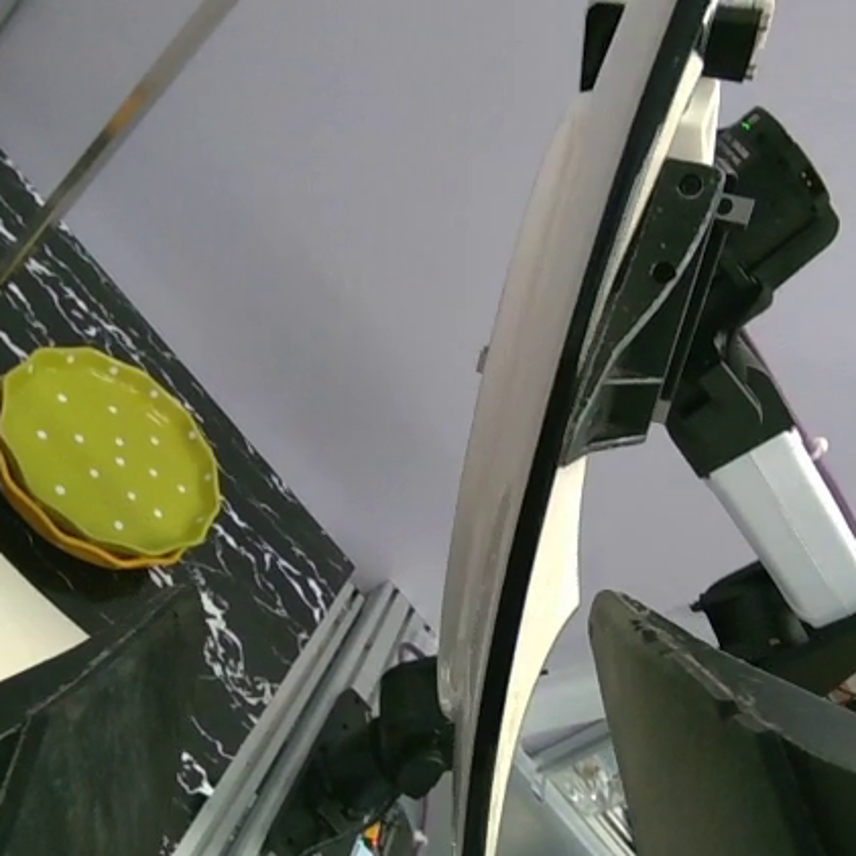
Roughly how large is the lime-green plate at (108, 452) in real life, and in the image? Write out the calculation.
Actual size ~ 19.3 cm
Edge pixels: (21, 366), (198, 543)
Apparent size = sqrt((198 - 21)**2 + (543 - 366)**2) = 250 px
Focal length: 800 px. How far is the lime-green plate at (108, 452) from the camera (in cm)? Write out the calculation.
Depth = focal length * actual size / apparent size = 800 * 19.3 / 250 = 61.8 cm
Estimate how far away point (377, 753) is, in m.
0.620
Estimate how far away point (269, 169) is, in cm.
80.1
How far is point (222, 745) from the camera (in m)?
0.601
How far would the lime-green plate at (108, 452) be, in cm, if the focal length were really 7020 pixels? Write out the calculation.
Depth = focal length * actual size / apparent size = 7020 * 19.3 / 250 = 541.9 cm
